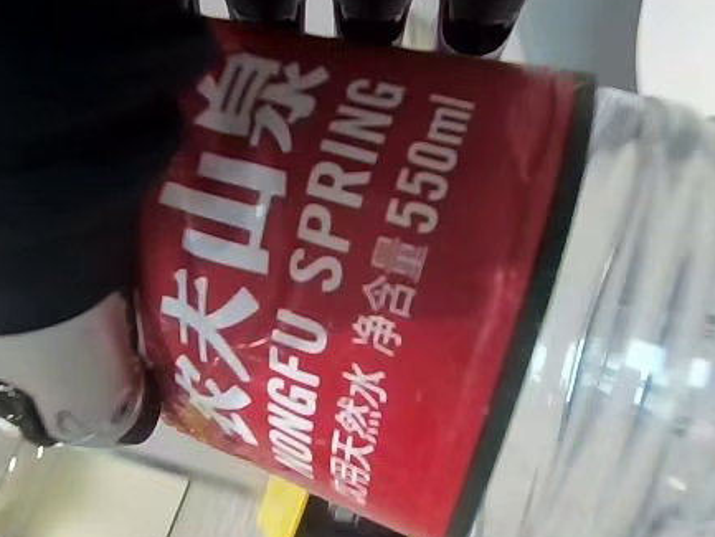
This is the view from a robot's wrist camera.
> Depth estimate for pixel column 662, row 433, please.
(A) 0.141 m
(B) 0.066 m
(B)
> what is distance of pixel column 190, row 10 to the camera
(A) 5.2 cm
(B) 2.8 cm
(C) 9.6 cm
(A)
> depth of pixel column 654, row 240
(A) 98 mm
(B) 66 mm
(B)
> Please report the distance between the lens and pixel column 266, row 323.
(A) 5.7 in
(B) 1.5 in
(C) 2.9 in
(C)
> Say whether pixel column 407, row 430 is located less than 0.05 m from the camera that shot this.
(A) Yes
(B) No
(B)
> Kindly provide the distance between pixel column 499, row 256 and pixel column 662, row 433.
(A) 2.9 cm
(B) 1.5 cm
(A)
